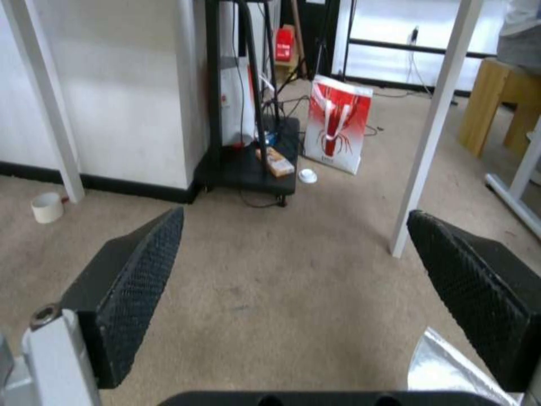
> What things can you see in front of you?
A black wheeled stand, a red and white bag, a roll of white tape, cables, table legs, a wooden piece of furniture and a shiny silver sheet
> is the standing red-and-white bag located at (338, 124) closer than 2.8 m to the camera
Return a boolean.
True
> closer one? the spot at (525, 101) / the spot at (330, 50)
The spot at (525, 101)
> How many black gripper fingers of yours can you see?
Two
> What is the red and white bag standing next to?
It is standing on the floor next to the black wheeled stand.
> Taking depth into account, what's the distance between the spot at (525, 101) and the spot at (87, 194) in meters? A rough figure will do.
About 2.3 m
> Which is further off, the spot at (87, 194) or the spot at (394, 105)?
The spot at (394, 105)
